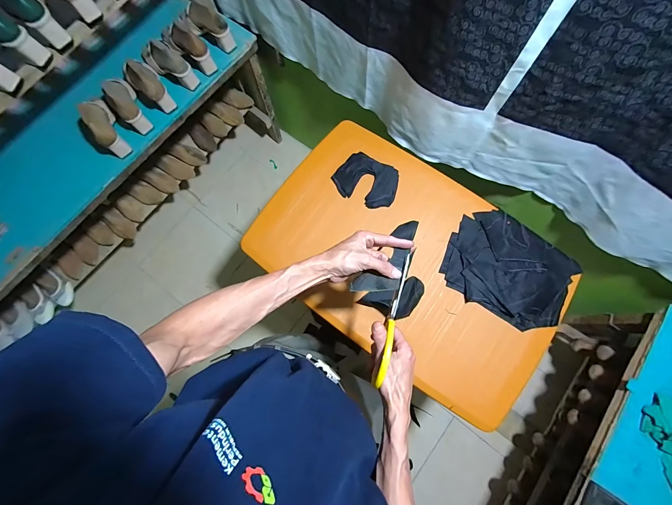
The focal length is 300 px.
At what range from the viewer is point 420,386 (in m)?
0.687

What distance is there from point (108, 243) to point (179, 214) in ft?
1.247

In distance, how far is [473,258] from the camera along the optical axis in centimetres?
72.4

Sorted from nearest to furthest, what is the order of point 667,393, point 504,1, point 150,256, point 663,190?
point 504,1 < point 663,190 < point 667,393 < point 150,256

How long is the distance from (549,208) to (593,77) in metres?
0.455

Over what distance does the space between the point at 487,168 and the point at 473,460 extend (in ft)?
4.136

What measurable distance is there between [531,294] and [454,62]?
544 millimetres

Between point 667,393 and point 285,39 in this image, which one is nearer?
point 667,393

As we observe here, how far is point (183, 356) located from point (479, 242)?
68.1cm

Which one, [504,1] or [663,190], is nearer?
[504,1]

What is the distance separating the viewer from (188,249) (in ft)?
5.352

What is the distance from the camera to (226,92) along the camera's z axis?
1.409 meters

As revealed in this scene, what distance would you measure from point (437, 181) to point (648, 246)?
53.8cm

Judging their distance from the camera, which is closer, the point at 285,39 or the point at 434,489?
the point at 285,39

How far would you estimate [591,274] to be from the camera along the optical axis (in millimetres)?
1072

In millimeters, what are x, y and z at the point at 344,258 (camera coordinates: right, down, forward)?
(14, 10, 469)

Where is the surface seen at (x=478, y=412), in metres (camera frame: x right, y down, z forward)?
(0.324, 0.362, 0.671)

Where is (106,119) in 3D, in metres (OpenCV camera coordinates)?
(-0.707, -0.411, 0.912)

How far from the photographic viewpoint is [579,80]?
0.532 metres

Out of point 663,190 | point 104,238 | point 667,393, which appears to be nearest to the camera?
point 663,190

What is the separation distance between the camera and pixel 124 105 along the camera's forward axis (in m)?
0.865

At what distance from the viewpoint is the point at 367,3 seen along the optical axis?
0.658 meters

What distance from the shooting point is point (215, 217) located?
1.644 m
